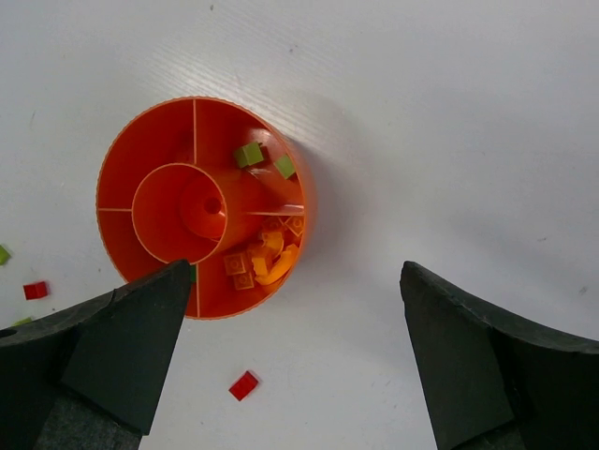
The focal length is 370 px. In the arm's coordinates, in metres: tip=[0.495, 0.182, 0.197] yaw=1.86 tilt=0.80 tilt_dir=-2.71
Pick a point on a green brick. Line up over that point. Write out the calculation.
Green brick: at (5, 255)
Spot straight below the gripper: (332, 226)
Offset right in the picture ≈ -0.340 m
Offset up in the picture ≈ -0.034 m
Picture right, in the arm's axes = (cos(yaw), sin(yaw)) = (cos(1.86), sin(1.86)) = (-0.285, 0.958)
Picture up, in the arm's axes = (-sin(yaw), cos(yaw)) = (-0.958, -0.285)
Move = offset right · picture right + offset up · picture up = -0.340 · (-0.285, 0.958) + (-0.034) · (-0.958, -0.285) = (0.129, -0.316) m
Goal = tip + move = (0.495, 0.182) + (0.129, -0.316) = (0.624, -0.134) m
Distance to move = √(0.129² + (-0.316)²) = 0.341 m
Already lined up (within 0.02 m)? 0.341 ≥ 0.02, so no
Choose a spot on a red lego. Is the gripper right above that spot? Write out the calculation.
Red lego: at (246, 383)
Spot straight below the gripper: (332, 226)
Offset right in the picture ≈ -0.080 m
Offset up in the picture ≈ -0.151 m
Picture right, in the arm's axes = (cos(yaw), sin(yaw)) = (cos(1.86), sin(1.86)) = (-0.285, 0.958)
Picture up, in the arm's axes = (-sin(yaw), cos(yaw)) = (-0.958, -0.285)
Move = offset right · picture right + offset up · picture up = -0.080 · (-0.285, 0.958) + (-0.151) · (-0.958, -0.285) = (0.167, -0.034) m
Goal = tip + move = (0.495, 0.182) + (0.167, -0.034) = (0.662, 0.148) m
Distance to move = √(0.167² + (-0.034)²) = 0.170 m
Lined up (within 0.02 m)? 0.170 ≥ 0.02, so no
